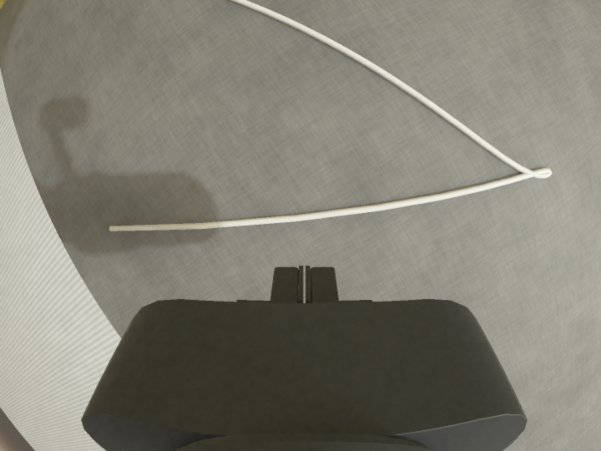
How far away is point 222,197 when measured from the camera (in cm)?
24.4

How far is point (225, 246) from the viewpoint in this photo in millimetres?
252

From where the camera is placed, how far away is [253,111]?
22.8 cm

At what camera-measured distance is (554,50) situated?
0.181 m

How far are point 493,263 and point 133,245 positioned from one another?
0.323 meters

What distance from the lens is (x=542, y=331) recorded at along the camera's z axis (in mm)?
230

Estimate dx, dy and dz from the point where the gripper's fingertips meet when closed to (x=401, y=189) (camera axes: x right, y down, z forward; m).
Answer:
(0.074, -0.050, 0.086)

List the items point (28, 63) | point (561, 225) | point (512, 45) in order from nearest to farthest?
point (512, 45) → point (561, 225) → point (28, 63)

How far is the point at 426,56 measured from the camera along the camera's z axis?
0.665ft

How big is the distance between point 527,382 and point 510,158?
23.9 centimetres

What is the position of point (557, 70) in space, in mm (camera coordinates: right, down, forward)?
(229, -138, 185)

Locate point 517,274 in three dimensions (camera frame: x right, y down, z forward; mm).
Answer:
(191, 43, 225)

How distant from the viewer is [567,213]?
0.208 m

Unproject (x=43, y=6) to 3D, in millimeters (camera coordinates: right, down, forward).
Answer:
(-329, -281, 227)

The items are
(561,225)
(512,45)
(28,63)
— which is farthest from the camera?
(28,63)

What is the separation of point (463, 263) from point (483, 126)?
11.2 centimetres

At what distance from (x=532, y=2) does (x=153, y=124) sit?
366 mm

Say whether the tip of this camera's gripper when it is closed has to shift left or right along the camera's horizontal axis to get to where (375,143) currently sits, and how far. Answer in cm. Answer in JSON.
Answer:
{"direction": "right", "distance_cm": 5.4}

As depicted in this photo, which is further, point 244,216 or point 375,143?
point 244,216

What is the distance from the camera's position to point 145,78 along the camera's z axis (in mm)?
232

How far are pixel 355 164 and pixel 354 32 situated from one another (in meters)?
0.107

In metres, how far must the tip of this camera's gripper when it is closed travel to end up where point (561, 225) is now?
0.245

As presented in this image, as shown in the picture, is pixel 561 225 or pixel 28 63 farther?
pixel 28 63

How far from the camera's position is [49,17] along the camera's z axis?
0.753 feet

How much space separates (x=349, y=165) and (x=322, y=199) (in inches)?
1.28
